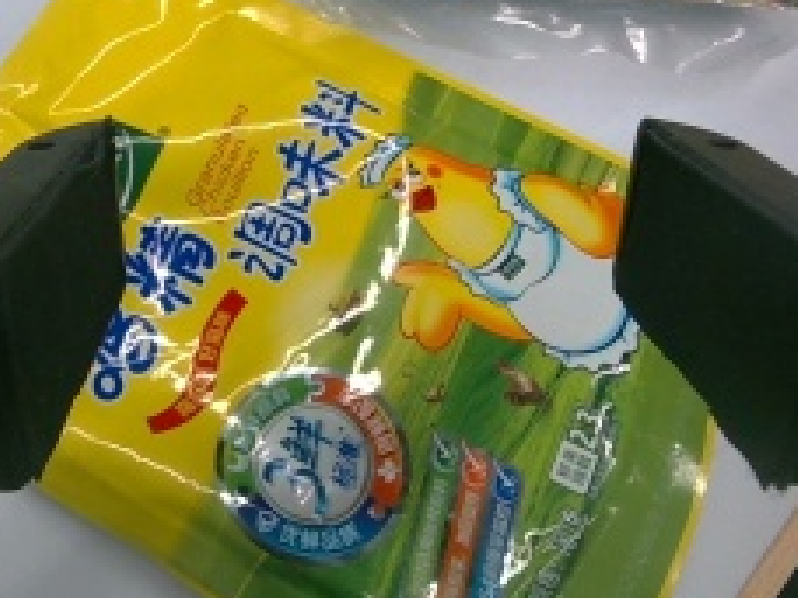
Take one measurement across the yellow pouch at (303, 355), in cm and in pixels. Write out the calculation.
True span ≈ 14.2 cm
Edge pixels: (193, 578), (442, 77)
Span in pixels = √((442 - 193)² + (578 - 77)²) = 559 px
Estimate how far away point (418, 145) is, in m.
0.201
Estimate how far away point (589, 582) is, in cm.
15.5
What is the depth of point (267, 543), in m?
0.155
